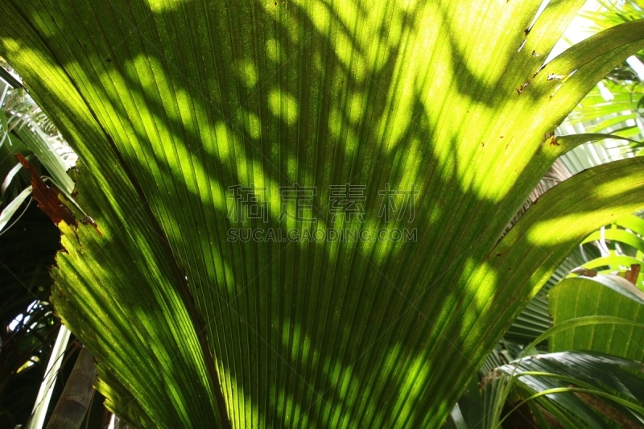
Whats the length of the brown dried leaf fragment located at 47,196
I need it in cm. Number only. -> 20.0
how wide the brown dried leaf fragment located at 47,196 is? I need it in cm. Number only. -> 5.3
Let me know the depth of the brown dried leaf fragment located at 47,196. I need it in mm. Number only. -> 1414
